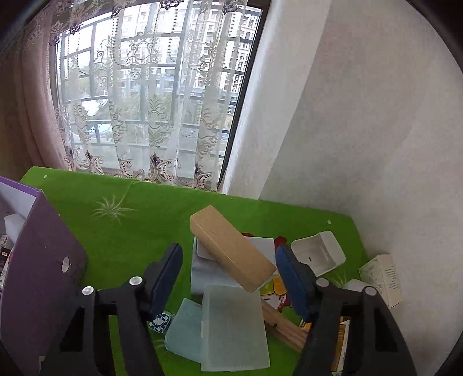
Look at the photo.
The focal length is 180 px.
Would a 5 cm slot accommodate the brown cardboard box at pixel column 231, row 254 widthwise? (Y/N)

Y.

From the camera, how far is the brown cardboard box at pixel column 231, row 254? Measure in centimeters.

Approx. 10.6 cm.

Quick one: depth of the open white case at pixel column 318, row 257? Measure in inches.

Approx. 9.2 in.

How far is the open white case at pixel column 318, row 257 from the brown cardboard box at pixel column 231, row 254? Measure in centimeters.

Approx. 19.0 cm.

